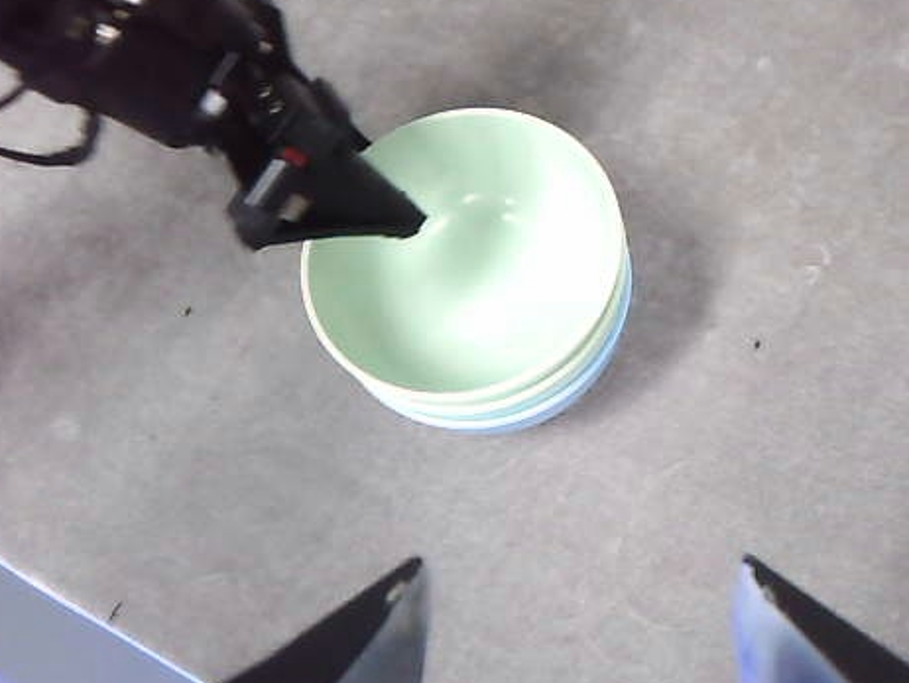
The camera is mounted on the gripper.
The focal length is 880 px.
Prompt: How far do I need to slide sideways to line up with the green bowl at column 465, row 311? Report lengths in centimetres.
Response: Left: 5.7 centimetres

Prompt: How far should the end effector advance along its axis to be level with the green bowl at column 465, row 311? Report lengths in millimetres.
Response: 306 millimetres

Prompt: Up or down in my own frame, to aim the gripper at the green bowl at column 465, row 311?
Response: Down

